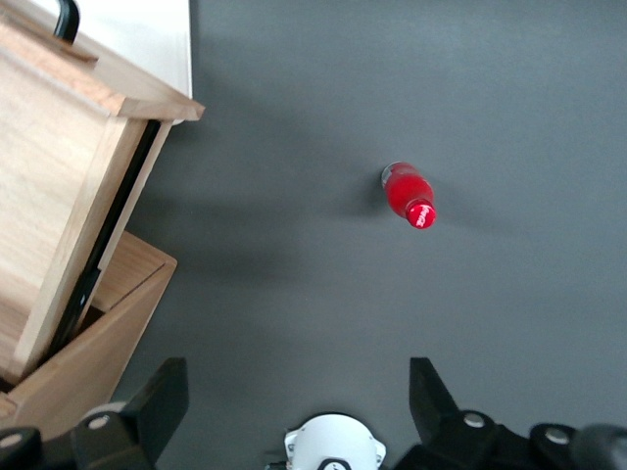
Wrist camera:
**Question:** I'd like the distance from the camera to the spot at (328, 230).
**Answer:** about 58.5 cm

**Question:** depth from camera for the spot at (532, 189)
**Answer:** about 54.3 cm

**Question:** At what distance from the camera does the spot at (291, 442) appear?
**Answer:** about 70.0 cm

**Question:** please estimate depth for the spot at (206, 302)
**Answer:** about 64.4 cm

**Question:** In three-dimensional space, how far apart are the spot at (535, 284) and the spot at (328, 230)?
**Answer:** about 33.8 cm

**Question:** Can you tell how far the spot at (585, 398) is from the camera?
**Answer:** about 65.7 cm

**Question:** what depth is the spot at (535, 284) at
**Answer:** about 59.2 cm

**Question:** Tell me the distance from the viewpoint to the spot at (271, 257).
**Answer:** about 60.7 cm

